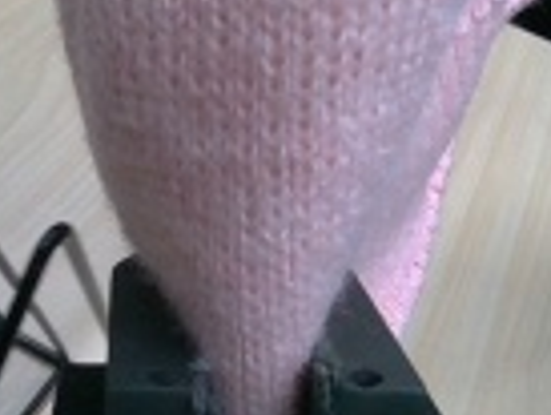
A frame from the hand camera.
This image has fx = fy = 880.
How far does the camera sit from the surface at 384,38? 0.068 meters, roughly.
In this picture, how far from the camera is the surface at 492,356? The depth is 0.408 meters.
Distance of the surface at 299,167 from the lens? Roughly 0.074 meters.
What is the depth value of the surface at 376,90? Estimated at 0.070 meters.
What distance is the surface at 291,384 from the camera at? The surface at 291,384 sits about 0.087 meters away.
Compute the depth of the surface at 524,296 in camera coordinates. Around 0.444 meters.
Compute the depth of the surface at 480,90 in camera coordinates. Approximately 0.565 meters.
